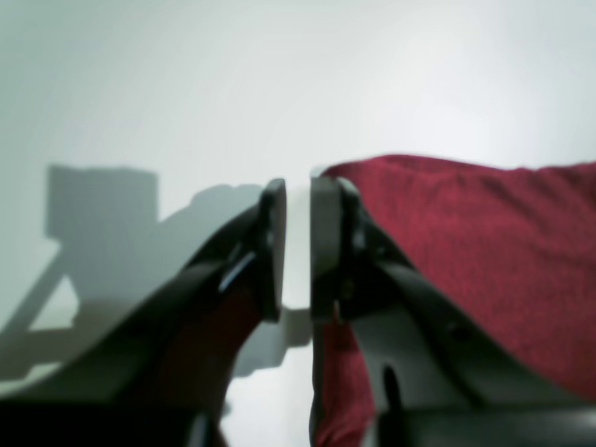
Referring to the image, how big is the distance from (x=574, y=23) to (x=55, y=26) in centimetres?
37.4

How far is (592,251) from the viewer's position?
0.694 feet

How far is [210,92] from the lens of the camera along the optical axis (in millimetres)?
182

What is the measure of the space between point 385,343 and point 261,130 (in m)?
0.137

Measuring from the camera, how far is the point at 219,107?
181mm

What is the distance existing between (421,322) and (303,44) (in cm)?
19.0

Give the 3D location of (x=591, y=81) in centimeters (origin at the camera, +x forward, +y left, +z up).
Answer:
(25.9, -23.4, 11.3)

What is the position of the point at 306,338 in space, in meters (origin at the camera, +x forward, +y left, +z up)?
(0.161, -0.004, -0.055)

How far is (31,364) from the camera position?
0.136 m

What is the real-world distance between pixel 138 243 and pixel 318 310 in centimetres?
9.6

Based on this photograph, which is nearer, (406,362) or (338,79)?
(406,362)

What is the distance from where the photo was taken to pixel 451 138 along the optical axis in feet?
0.695

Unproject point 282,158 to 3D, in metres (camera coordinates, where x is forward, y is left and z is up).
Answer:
(0.182, 0.008, 0.035)

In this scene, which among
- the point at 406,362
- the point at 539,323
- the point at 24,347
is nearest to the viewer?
the point at 406,362

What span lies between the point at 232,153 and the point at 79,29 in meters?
0.099

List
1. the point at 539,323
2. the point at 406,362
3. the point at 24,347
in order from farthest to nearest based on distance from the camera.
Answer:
the point at 539,323, the point at 24,347, the point at 406,362

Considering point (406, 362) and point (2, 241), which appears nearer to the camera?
point (406, 362)

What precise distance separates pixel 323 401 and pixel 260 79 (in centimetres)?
17.0

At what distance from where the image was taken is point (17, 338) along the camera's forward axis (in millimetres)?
137

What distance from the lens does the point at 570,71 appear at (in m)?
0.256

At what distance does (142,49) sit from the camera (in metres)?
0.179

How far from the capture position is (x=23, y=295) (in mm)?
141
